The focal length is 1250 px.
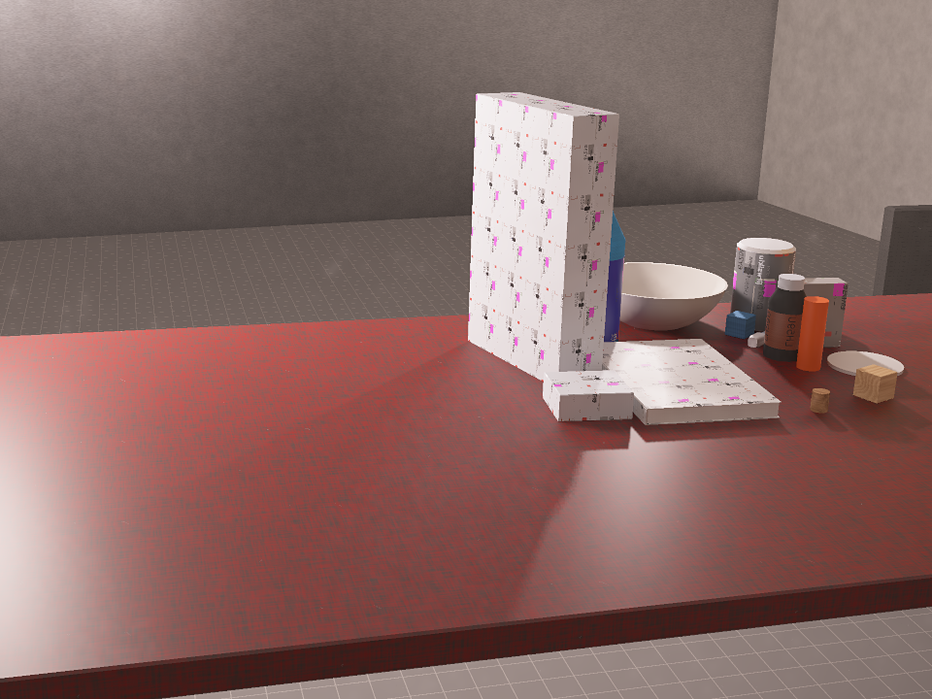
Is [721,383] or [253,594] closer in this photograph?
[253,594]

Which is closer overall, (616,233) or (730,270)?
(616,233)

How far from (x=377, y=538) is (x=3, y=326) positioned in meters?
2.884

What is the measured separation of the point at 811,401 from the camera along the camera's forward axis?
4.408 feet

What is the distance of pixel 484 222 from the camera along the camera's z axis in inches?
57.62

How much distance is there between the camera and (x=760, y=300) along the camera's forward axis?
1586mm

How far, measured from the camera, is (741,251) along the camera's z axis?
5.216 feet

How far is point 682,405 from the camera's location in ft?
4.247

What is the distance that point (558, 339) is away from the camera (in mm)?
1364

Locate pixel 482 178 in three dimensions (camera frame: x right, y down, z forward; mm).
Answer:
(19, -199, 1456)

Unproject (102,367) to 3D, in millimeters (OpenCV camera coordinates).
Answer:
(-406, 20, 1402)

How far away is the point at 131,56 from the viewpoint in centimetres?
455.0

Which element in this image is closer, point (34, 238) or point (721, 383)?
point (721, 383)

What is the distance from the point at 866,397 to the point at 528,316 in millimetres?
382

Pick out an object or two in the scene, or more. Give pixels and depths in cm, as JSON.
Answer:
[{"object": "box", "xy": [587, 395], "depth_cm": 128.4}, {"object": "cylinder", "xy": [819, 400], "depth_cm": 133.3}]

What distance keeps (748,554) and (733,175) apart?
4860 millimetres

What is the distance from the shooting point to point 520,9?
5.058 m

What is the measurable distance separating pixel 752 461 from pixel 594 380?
199 mm
